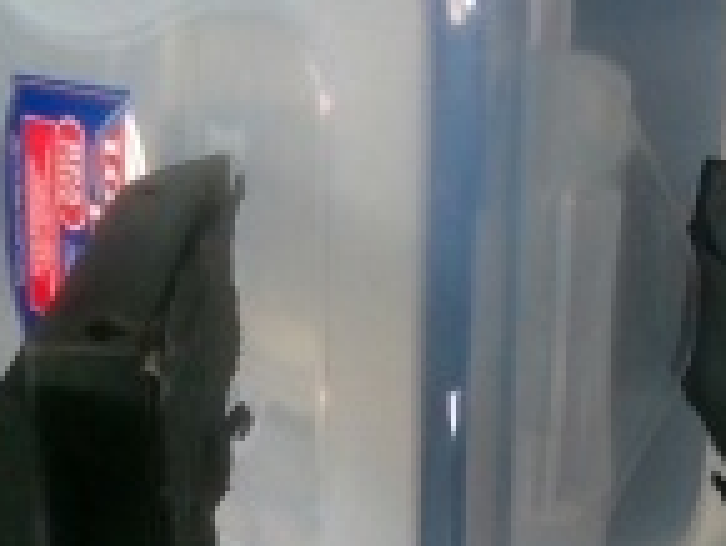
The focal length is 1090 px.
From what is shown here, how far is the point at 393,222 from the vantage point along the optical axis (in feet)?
0.266

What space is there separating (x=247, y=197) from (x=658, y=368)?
42mm

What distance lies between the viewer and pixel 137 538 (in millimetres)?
72

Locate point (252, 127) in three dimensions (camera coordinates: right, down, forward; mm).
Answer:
(-9, -13, 93)

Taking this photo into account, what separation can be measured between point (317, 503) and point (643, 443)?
3.4 cm

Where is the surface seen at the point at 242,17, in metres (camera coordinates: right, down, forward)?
(-0.010, -0.022, 0.093)

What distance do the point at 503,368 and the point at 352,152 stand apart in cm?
2.0

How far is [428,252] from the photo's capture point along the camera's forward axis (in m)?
0.079

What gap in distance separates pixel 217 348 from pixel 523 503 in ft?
0.088

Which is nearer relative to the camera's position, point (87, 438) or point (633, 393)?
point (87, 438)

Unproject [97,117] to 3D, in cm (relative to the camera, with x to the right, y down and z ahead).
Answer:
(-3.0, -1.7, 12.0)

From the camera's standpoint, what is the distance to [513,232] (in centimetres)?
7.7

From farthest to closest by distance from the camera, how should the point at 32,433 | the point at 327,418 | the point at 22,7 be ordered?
the point at 22,7 → the point at 327,418 → the point at 32,433

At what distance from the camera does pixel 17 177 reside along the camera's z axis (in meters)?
0.143

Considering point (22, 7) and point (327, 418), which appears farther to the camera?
point (22, 7)

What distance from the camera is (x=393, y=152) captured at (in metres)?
0.080

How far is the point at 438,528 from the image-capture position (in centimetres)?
8.3

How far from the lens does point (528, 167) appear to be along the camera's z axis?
0.076 metres

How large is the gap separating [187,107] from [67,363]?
0.037m

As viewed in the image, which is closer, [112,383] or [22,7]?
[112,383]

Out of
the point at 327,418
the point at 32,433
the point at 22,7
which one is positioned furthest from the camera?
the point at 22,7

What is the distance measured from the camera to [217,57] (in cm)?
9.5

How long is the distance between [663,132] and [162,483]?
2.45 inches
